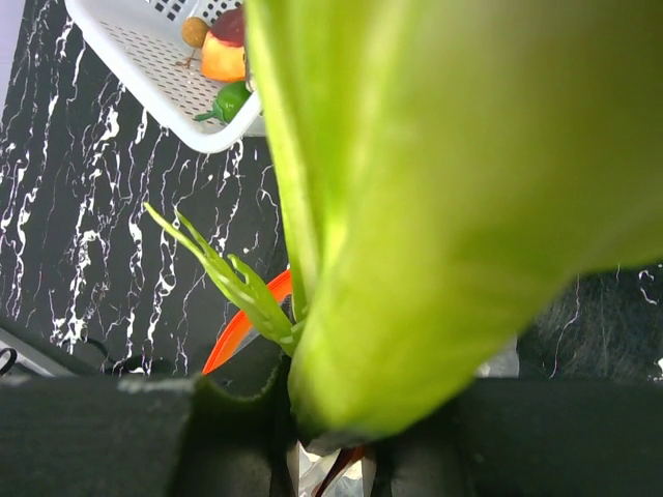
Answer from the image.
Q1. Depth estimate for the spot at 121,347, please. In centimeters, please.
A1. 47.0 cm

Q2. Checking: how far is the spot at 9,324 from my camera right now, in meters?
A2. 0.562 m

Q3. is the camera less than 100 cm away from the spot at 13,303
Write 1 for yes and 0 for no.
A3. 1

